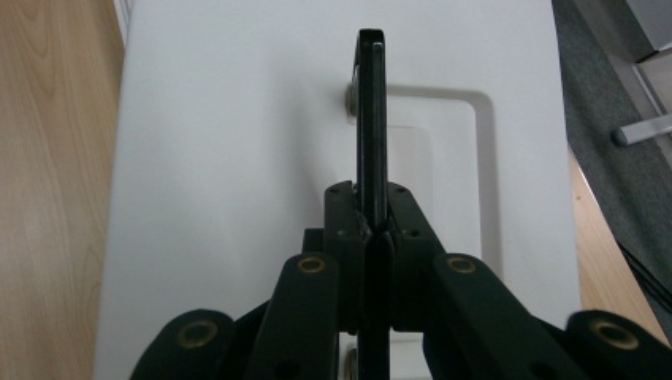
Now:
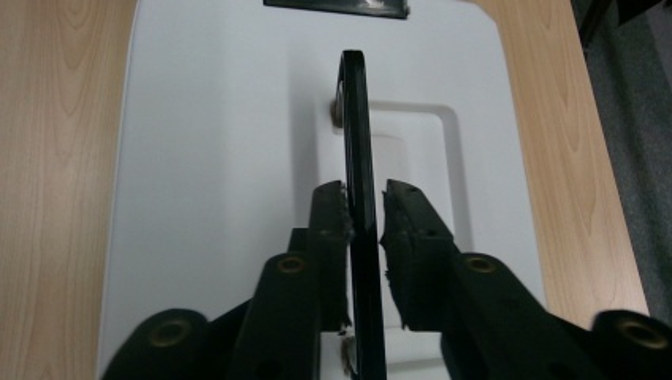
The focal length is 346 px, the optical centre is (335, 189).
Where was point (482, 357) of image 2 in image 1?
on the gripper
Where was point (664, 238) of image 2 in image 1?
[592, 119]
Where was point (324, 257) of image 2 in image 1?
on the gripper
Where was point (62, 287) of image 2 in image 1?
[82, 188]
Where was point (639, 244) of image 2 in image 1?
[574, 129]
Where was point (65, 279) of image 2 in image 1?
[82, 181]
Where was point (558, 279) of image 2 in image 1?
hidden
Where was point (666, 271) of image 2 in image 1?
[600, 146]
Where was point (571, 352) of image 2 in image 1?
on the gripper
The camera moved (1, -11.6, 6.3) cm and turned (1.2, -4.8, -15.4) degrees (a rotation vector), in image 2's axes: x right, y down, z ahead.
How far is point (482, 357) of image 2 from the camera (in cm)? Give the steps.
In image 1: it moves with the camera, so can't triangulate
Depth by eye ≈ 5.7 cm
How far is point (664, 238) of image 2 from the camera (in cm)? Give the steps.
In image 1: (592, 119)
Lens distortion: small
Corrected for the turn = (592, 119) rotated by (-1.2, 4.8, 15.4) degrees = (649, 201)
Shift in y = 201 - 238 = -37 px
Pixels from centre = 201 - 189 = 12 px
Depth = (focal length * move down - pixels from centre * move ahead) / shift = (346 * (-11.6) - 12 * 6.3) / (-37) = (-4013.6 - 75.6) / (-37) = -4089.2 / (-37) = 110.5 cm
